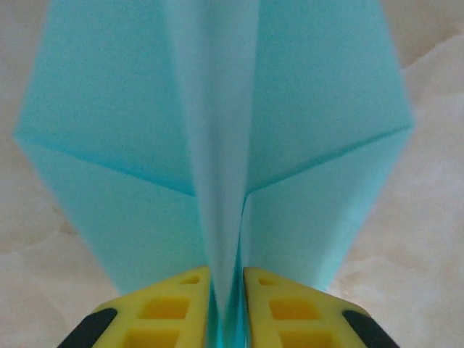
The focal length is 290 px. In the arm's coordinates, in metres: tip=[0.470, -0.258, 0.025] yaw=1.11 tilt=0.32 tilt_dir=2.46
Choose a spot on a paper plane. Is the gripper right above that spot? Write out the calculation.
Paper plane: at (217, 123)
Spot straight below the gripper: (229, 280)
Error right in the picture ≈ -0.004 m
Error up in the picture ≈ 0.051 m
Picture right, in the arm's axes = (cos(yaw), sin(yaw)) = (cos(1.11), sin(1.11)) = (0.445, 0.896)
Picture up, in the arm's axes = (-sin(yaw), cos(yaw)) = (-0.896, 0.445)
Move = error right × picture right + error up × picture up = -0.004 × (0.445, 0.896) + 0.051 × (-0.896, 0.445) = (-0.047, 0.019) m
New position = tip + move = (0.470, -0.258) + (-0.047, 0.019) = (0.423, -0.239) m
Length of the move = √((-0.047)² + 0.019²) = 0.051 m
Lined up (within 0.02 m)? 0.051 ≥ 0.02, so no
